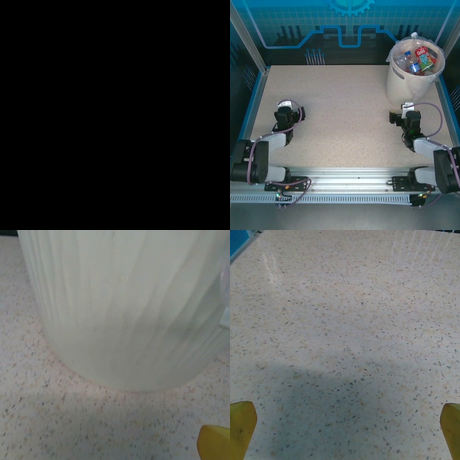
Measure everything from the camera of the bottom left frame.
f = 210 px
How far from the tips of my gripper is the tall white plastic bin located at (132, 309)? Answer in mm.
76 millimetres
